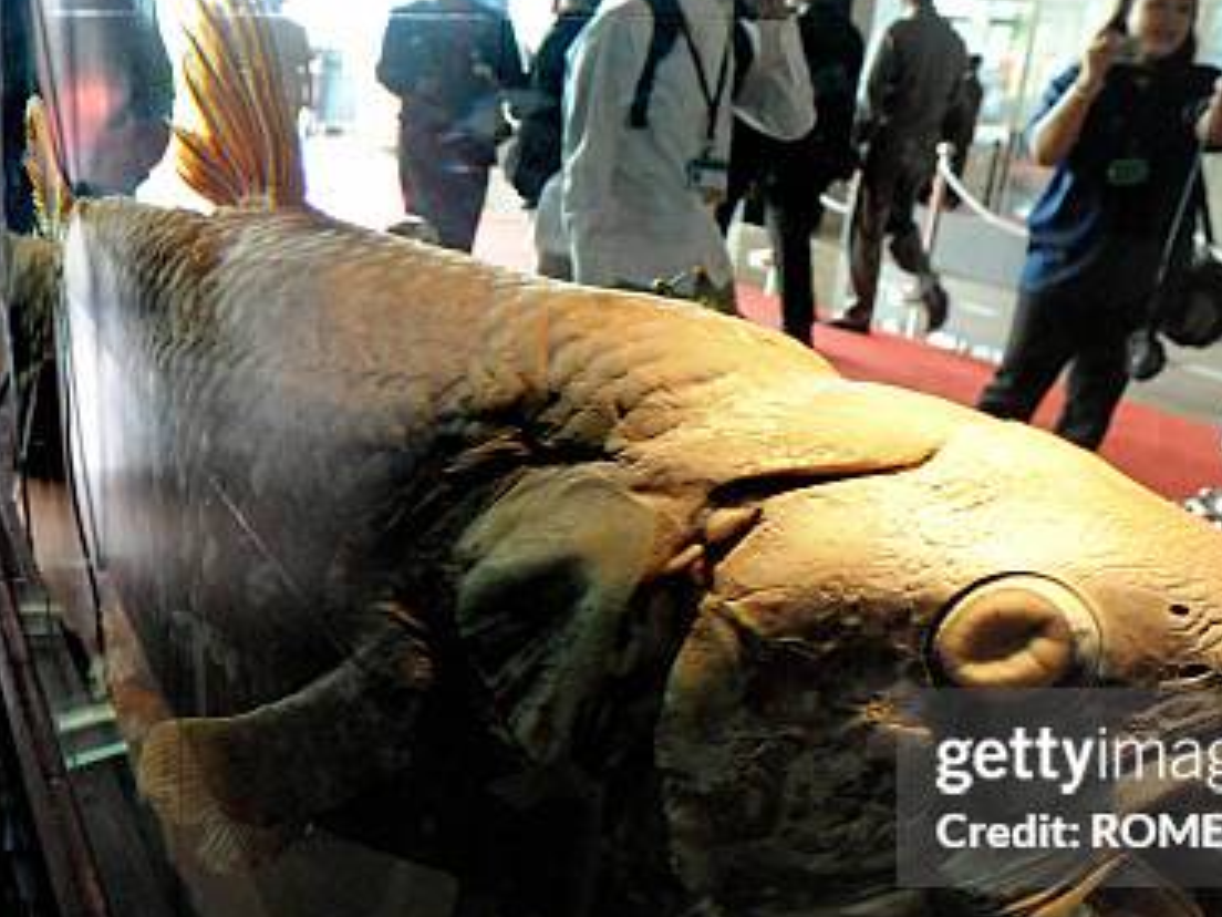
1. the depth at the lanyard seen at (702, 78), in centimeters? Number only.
304.9
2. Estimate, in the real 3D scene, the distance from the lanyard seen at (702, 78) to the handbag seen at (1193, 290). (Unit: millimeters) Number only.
1266
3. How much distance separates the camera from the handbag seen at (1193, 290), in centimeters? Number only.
351.3
